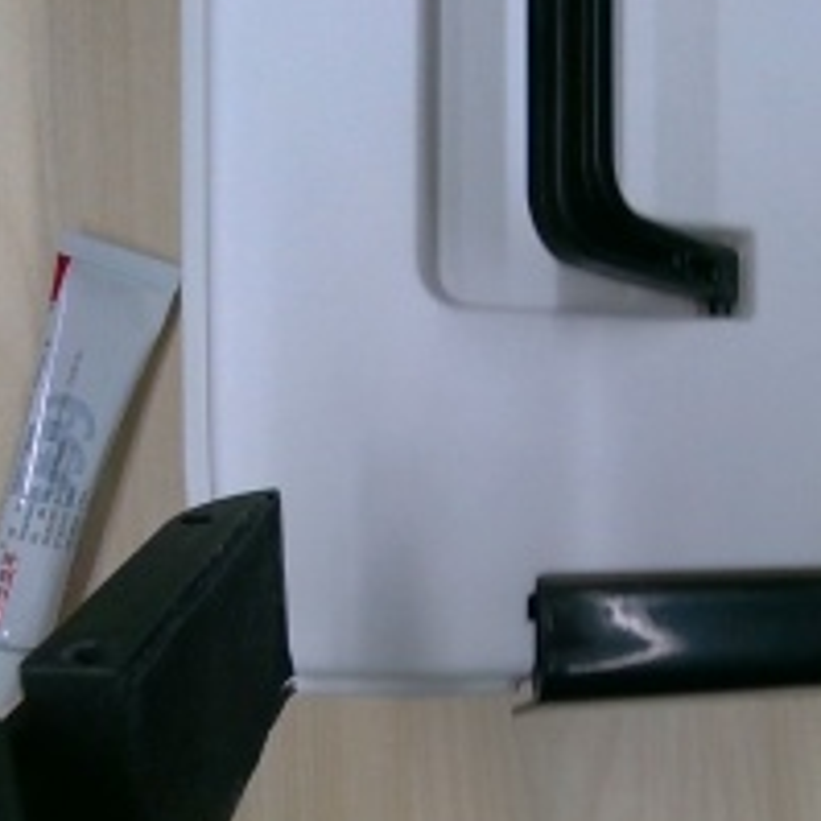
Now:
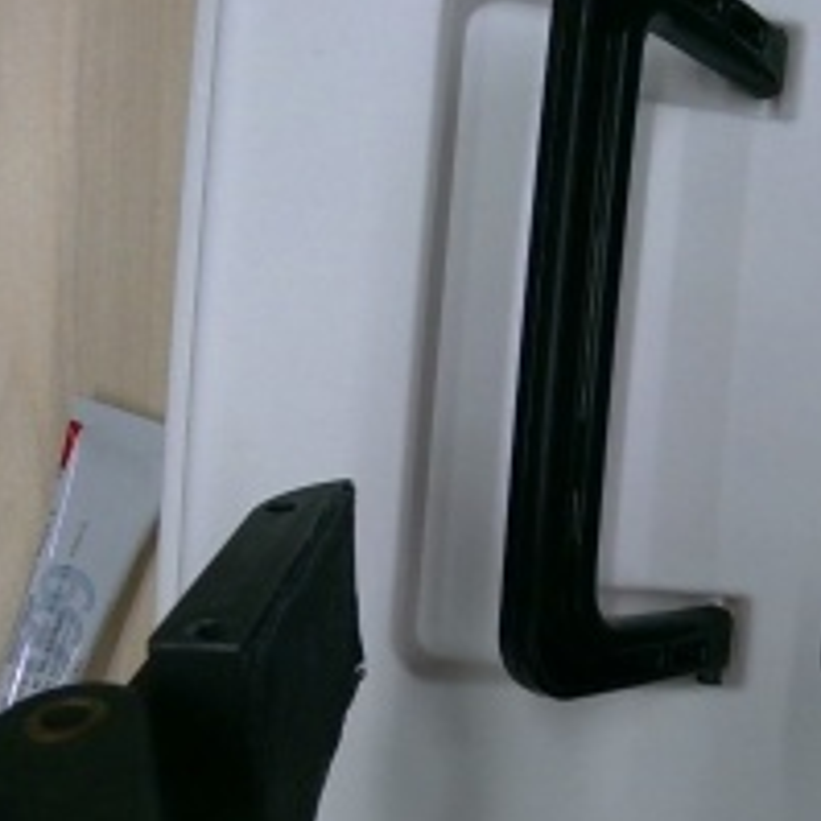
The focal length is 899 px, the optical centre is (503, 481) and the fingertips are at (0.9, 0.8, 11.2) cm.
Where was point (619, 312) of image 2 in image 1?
out of view
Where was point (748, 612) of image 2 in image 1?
[752, 250]
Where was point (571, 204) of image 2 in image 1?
out of view
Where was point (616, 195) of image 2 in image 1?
out of view
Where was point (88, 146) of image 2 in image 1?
out of view
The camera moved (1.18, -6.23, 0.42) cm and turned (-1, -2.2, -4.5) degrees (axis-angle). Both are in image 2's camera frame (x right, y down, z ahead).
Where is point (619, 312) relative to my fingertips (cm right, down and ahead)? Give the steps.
In image 1: out of view, so can't triangulate
Estimated depth ≈ 14.4 cm
Right of the camera = (x − centre x) × depth ÷ focal length = (619 − 503) × 14.4 ÷ 899 = 1.9 cm
Down from the camera = (y − centre y) × depth ÷ focal length = (312 − 481) × 14.4 ÷ 899 = -2.7 cm
From the fingertips = (right, down, depth) − fingertips = (1.9, -2.7, 14.4) − (0.9, 0.8, 11.2) = (1.0, -3.5, 3.2) cm
Between the fingers? no
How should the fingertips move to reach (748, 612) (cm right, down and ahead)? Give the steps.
In image 1: (752, 250)
Lens distortion: small
Without the rotation = (752, 250) rotated by (1, 2.2, 4.5) degrees = (809, 252)
Parallax in y = 252 − 612 = -360 px
Pixels from centre = 252 − 481 = -229 px
Depth = (focal length × move down − pixels from centre × move ahead) ÷ parallax = (899 × (-6.23) − (-229) × 0.42) ÷ (-360) = (-5600.77 − (-96.18)) ÷ (-360) = -5504.59 ÷ (-360) = 15.3 cm
Right of the camera = (x − centre x) × depth ÷ focal length = (748 − 503) × 15.3 ÷ 899 = 4.2 cm
Down from the camera = (y − centre y) × depth ÷ focal length = (612 − 481) × 15.3 ÷ 899 = 2.2 cm
From the fingertips = (right, down, depth) − fingertips = (4.2, 2.2, 15.3) − (0.9, 0.8, 11.2) = (3.3, 1.4, 4.1) cm
Between the fingers? no
